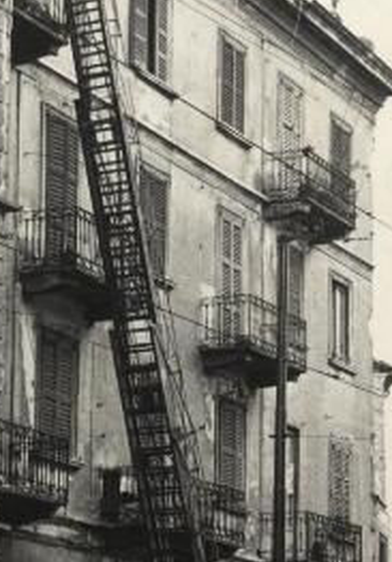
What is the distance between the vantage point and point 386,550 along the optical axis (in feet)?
136

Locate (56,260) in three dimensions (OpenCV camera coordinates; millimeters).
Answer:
(-1831, -267, 24071)

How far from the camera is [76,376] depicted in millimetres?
25401

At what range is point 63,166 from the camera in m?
25.5

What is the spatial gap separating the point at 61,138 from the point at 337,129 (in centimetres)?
1095

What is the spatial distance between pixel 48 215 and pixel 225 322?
623cm

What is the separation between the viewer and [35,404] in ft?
79.9

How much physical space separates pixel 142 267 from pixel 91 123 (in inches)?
75.5

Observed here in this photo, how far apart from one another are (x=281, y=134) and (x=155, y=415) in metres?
10.9

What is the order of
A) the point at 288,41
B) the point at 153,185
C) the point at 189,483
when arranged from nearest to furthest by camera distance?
1. the point at 189,483
2. the point at 153,185
3. the point at 288,41

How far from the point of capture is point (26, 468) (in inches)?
908

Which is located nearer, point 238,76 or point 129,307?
point 129,307

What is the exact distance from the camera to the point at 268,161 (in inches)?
1276

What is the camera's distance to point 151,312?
23258mm

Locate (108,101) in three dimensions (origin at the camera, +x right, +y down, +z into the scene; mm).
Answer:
(-1119, -2278, 23368)

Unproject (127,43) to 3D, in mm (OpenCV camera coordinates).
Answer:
(-1028, -3546, 27505)

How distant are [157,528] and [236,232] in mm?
9040

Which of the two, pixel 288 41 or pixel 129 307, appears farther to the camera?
pixel 288 41

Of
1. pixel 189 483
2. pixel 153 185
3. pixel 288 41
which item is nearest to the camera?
pixel 189 483

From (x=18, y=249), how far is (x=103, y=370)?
2.69m

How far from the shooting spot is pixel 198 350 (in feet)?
95.3

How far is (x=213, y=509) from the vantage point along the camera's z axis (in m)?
27.8

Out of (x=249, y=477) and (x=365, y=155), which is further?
(x=365, y=155)
